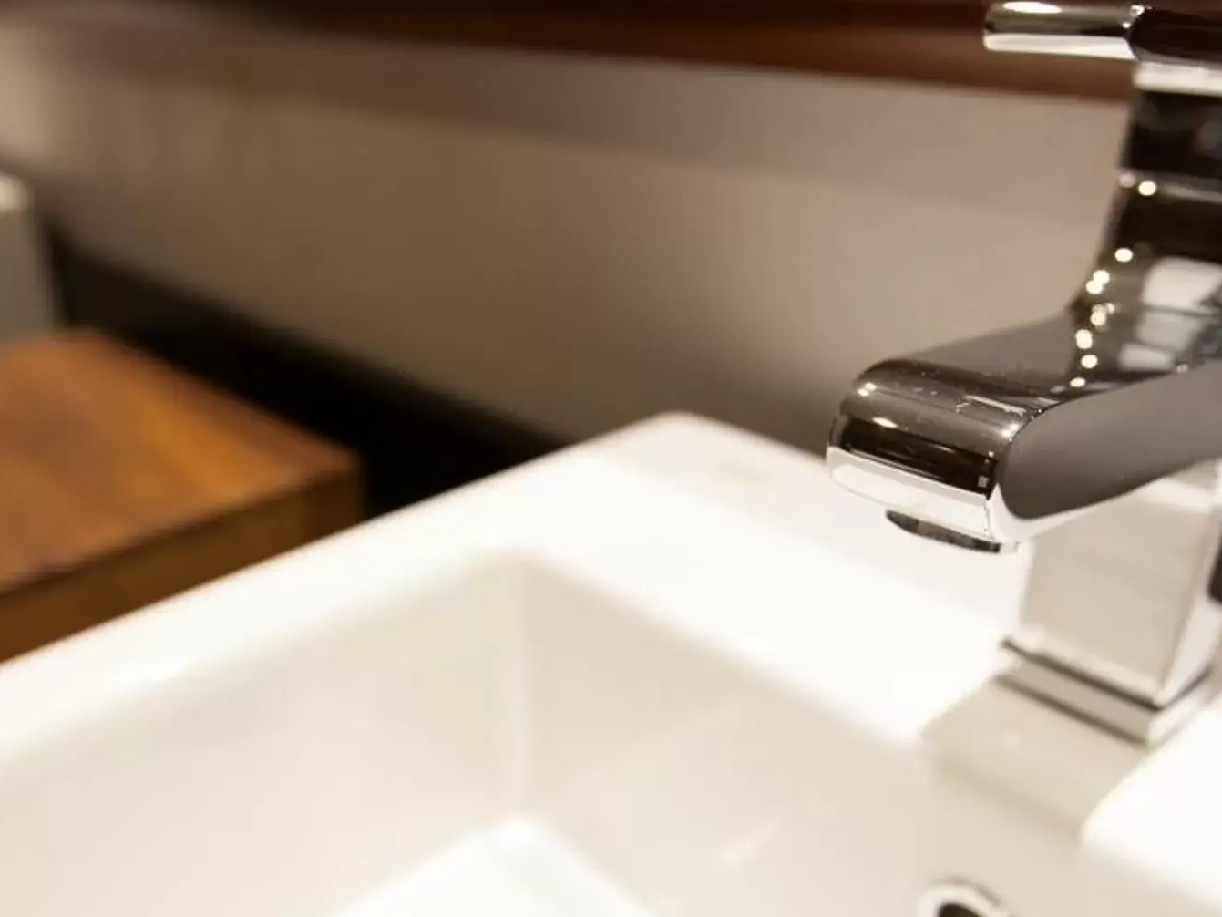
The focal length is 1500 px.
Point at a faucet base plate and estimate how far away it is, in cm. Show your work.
Position in the image: (1101, 698)
Edges: (997, 674), (1194, 715)
Span in pixels = √((1194 − 997)² + (715 − 674)²) = 201 px
True span ≈ 5.7 cm
Depth = focal length × true span ÷ span in pixels = 1500 × 5.7 ÷ 201 = 42.5 cm
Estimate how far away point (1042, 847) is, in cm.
39.7
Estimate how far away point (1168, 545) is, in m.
0.403
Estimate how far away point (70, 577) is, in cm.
61.5
